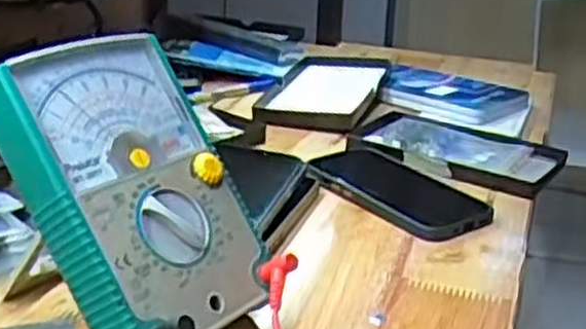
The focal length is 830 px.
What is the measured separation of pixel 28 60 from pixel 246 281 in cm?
16.0

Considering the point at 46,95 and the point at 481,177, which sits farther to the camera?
the point at 481,177

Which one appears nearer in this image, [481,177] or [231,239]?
[231,239]

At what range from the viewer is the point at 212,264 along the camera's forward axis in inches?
17.15

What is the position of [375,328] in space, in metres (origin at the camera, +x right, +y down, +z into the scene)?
(0.047, 0.093, 0.472)

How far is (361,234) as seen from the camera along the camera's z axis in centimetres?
59.1

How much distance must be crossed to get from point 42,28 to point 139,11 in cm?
17.3

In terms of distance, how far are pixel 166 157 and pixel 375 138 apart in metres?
0.33

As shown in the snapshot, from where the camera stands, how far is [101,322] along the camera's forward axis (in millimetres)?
398

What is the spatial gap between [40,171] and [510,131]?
20.14 inches

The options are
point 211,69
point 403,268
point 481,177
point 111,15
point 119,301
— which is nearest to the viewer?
point 119,301

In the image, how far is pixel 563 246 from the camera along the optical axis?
7.587 ft

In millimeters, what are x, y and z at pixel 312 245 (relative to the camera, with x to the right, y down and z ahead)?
(15, 64, 662)

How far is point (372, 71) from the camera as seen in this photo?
94.9 cm

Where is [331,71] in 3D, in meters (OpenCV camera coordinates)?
(0.045, -0.109, 0.959)

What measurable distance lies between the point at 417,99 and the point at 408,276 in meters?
0.38

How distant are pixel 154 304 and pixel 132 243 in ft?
0.10

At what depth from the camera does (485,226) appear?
23.48 inches

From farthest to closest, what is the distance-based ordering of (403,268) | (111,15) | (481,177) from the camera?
(111,15) > (481,177) > (403,268)

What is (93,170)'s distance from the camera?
0.42 meters

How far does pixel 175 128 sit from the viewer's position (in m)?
0.47

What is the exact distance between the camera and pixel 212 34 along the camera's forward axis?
1086 millimetres

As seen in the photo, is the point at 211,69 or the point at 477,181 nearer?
the point at 477,181
